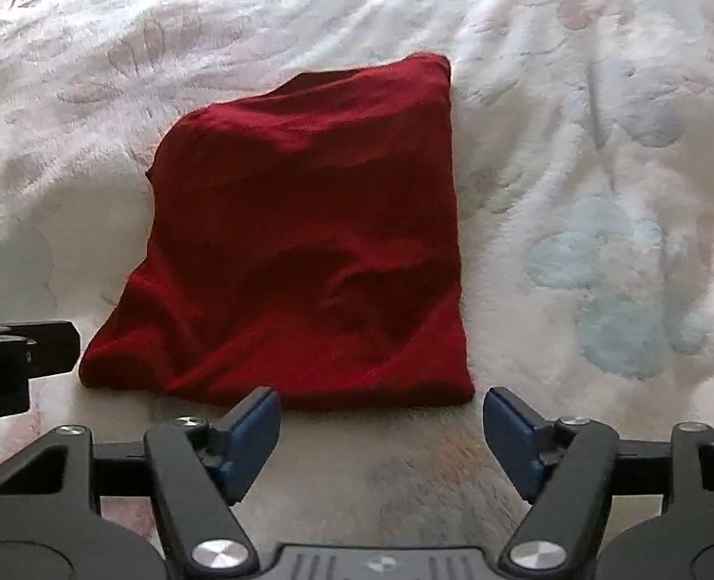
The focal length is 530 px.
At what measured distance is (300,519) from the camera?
7.93 inches

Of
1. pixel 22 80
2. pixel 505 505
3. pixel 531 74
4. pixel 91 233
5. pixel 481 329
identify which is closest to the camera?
pixel 505 505

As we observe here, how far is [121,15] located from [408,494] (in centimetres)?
82.7

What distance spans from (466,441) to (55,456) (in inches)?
6.82

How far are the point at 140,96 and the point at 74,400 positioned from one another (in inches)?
14.84

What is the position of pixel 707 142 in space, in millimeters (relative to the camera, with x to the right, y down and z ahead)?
(304, -127, 379)

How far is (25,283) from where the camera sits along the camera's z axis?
1.142 ft

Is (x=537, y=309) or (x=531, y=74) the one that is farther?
(x=531, y=74)

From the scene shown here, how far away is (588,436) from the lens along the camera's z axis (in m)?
0.088

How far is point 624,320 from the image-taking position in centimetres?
25.6

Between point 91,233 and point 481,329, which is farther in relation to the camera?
point 91,233

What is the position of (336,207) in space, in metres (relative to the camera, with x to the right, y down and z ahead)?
(-0.013, -0.050, 0.320)

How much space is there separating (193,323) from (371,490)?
0.437 feet

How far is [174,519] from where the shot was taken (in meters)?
0.065

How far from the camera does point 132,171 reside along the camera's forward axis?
1.315ft

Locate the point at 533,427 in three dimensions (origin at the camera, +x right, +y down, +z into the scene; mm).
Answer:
(35, 27, 100)

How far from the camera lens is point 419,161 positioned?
335mm

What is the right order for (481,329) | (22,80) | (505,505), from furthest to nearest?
(22,80) > (481,329) > (505,505)

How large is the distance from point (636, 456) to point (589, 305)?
200 millimetres

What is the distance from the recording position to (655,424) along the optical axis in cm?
21.8

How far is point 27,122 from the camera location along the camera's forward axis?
20.85 inches

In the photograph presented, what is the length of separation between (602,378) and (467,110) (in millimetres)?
272

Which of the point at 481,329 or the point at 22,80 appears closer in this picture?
the point at 481,329
